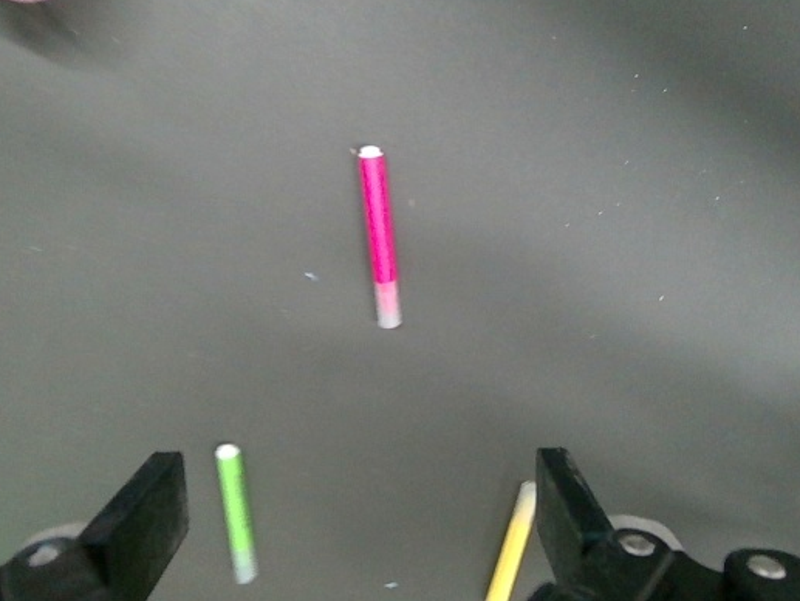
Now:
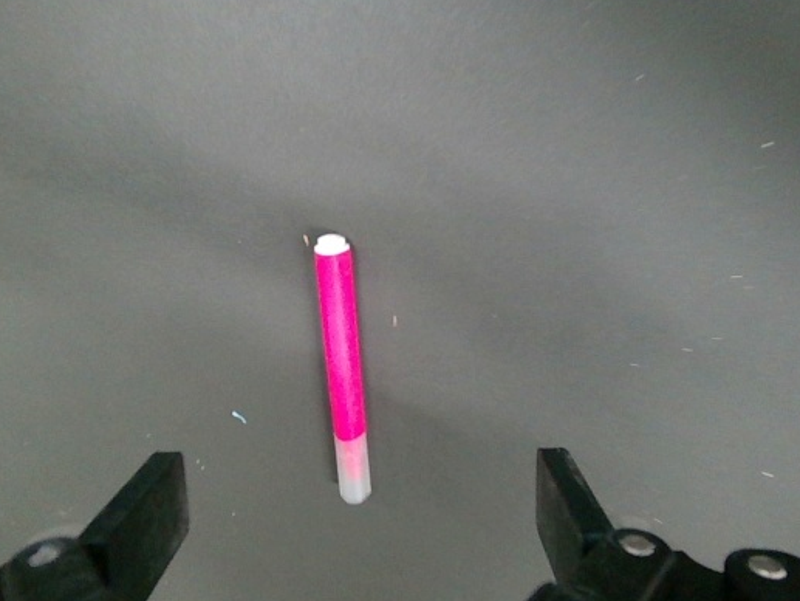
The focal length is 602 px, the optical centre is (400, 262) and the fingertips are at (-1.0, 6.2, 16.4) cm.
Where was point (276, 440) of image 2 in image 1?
[335, 291]
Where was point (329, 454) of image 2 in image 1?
[371, 299]
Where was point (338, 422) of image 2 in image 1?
[376, 270]
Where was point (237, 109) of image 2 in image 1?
[309, 69]
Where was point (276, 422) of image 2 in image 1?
[336, 276]
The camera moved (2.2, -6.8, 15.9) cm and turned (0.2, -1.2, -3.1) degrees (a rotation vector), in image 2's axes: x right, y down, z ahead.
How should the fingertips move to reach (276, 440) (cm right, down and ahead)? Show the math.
In image 1: (335, 291)
Lens distortion: small
Without the rotation = (335, 291) rotated by (-0.2, 1.2, 3.1) degrees = (346, 290)
Shift in y = 290 - 440 = -150 px
Pixels from centre = 290 - 262 = 28 px
Depth = (focal length * move down - pixels from centre * move ahead) / shift = (602 * (-6.8) - 28 * 15.9) / (-150) = (-4093.6 - 445.2) / (-150) = -4538.8 / (-150) = 30.3 cm
Right of the camera = (x - centre x) * depth / focal length = (276 - 400) * 30.3 / 602 = -6.2 cm
Down from the camera = (y - centre y) * depth / focal length = (440 - 262) * 30.3 / 602 = 9.0 cm
From the fingertips = (right, down, depth) - fingertips = (-6.2, 9.0, 30.3) - (-1.0, 6.2, 16.4) = (-5.2, 2.8, 13.9) cm
Between the fingers? no
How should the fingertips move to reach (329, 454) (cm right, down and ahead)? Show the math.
In image 1: (371, 299)
Lens distortion: small
Without the rotation = (371, 299) rotated by (-0.2, 1.2, 3.1) degrees = (382, 300)
Shift in y = 300 - 454 = -154 px
Pixels from centre = 300 - 262 = 38 px
Depth = (focal length * move down - pixels from centre * move ahead) / shift = (602 * (-6.8) - 38 * 15.9) / (-154) = (-4093.6 - 604.2) / (-154) = -4697.8 / (-154) = 30.5 cm
Right of the camera = (x - centre x) * depth / focal length = (329 - 400) * 30.5 / 602 = -3.6 cm
Down from the camera = (y - centre y) * depth / focal length = (454 - 262) * 30.5 / 602 = 9.7 cm
From the fingertips = (right, down, depth) - fingertips = (-3.6, 9.7, 30.5) - (-1.0, 6.2, 16.4) = (-2.6, 3.5, 14.1) cm
Between the fingers? no
